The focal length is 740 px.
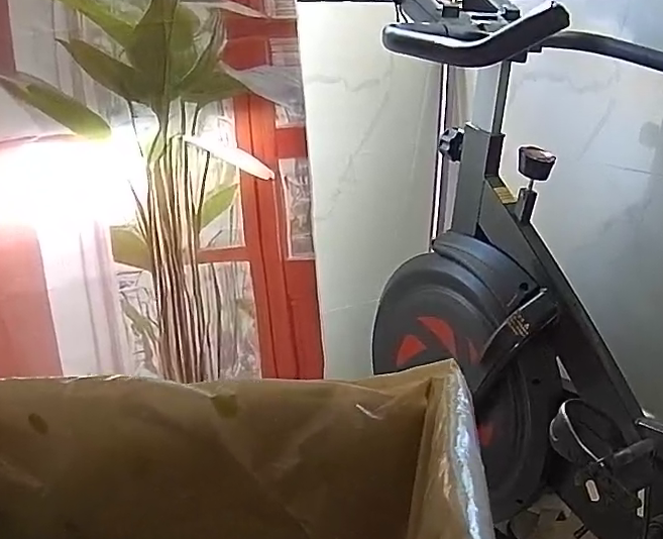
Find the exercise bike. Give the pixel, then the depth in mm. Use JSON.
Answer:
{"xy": [586, 359], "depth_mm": 1001}

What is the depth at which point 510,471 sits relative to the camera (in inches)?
45.45

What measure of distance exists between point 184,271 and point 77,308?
15.1 cm

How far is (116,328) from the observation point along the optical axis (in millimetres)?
959

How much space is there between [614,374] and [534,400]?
0.514 ft

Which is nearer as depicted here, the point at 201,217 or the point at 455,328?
the point at 201,217

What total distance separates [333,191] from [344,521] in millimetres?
1151

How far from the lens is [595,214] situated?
1308 mm

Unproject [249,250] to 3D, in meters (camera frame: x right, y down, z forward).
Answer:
(-0.111, -0.026, 1.036)

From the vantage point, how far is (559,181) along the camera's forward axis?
4.477ft

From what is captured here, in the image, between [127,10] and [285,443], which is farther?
[127,10]

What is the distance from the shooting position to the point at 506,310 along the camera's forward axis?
1097 millimetres

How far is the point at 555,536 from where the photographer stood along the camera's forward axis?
3.982ft

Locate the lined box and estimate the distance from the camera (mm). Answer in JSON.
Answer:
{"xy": [132, 480], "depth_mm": 302}

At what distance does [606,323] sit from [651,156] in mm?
320

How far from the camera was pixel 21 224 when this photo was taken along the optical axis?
2.843 feet

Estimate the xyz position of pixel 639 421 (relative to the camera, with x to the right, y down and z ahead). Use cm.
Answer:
(41.0, 18.2, 92.2)

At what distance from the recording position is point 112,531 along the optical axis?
30.7 centimetres

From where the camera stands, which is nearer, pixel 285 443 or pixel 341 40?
pixel 285 443
